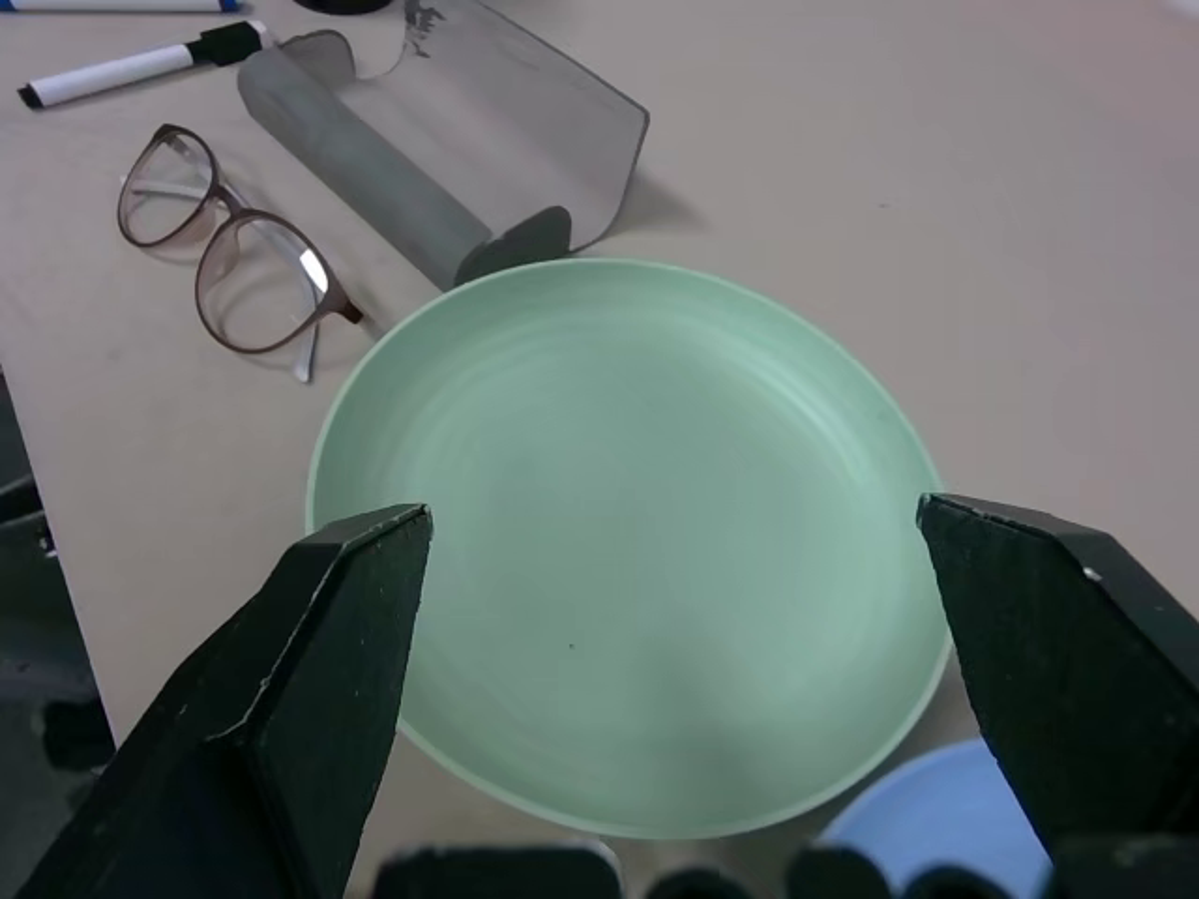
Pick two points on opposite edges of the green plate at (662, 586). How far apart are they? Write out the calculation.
Actual span ~ 17.8 cm
Edges: (517, 270), (771, 823)
Span in the image = sqrt((771 - 517)**2 + (823 - 270)**2) = 609 px
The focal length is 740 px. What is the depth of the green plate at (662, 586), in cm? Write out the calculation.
Distance from the camera = focal length * actual span / span in the image = 740 * 17.8 / 609 = 21.6 cm
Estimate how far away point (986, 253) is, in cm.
33.0
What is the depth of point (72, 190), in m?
0.277
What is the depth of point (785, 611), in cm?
21.6
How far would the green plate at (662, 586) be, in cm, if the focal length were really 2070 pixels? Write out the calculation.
Distance from the camera = focal length * actual span / span in the image = 2070 * 17.8 / 609 = 60.5 cm
